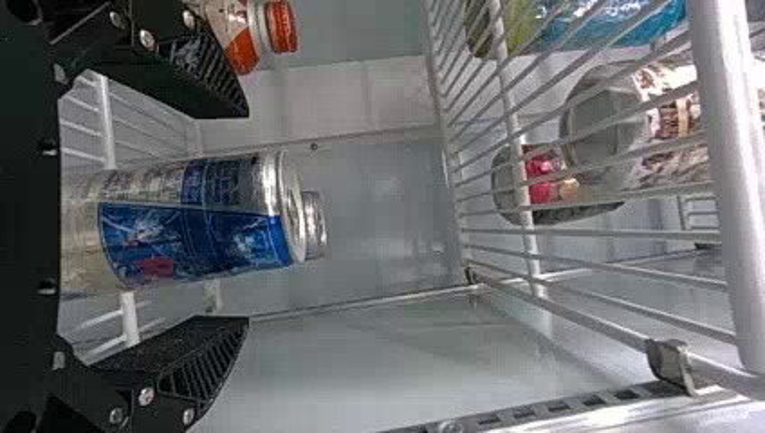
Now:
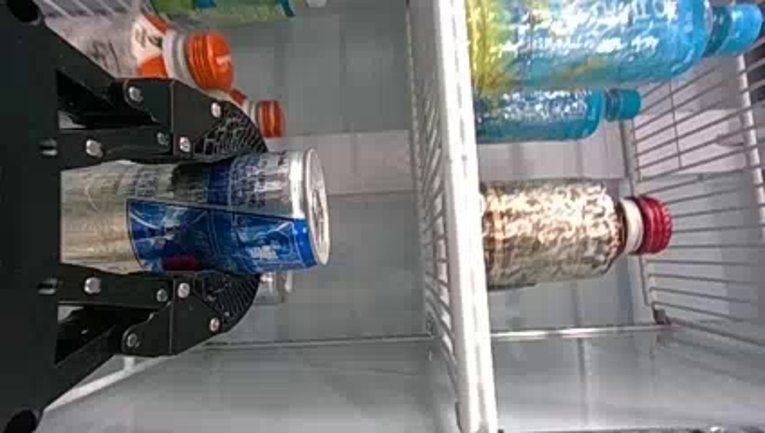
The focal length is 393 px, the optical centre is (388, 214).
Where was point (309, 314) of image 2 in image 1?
[328, 275]
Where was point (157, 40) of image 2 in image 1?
out of view
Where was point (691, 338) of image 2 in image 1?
hidden
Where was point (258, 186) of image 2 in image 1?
moved
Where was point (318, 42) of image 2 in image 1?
out of view
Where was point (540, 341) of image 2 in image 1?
[593, 277]
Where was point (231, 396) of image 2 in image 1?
[290, 374]
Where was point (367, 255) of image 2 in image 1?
[388, 202]
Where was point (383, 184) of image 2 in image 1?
[402, 119]
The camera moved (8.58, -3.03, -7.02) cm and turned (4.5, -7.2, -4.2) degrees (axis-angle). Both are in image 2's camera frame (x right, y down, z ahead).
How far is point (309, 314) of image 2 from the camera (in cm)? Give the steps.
In image 1: (328, 275)
Lens distortion: small
With the camera's turn undone = (328, 275) rotated by (-4.5, 7.2, 4.2) degrees = (372, 303)
Disparity in x = 372 - 309 = 63 px
Pixels from centre = 372 - 388 = -16 px
Depth = (focal length × move right - pixels from centre × move ahead) / disparity = (393 × 8.58 - (-16) × (-7.02)) / 63 = (3371.94 - 112.32) / 63 = 3259.62 / 63 = 51.7 cm
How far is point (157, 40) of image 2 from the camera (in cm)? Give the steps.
In image 1: out of view, so can't triangulate
Depth ≈ 25.0 cm
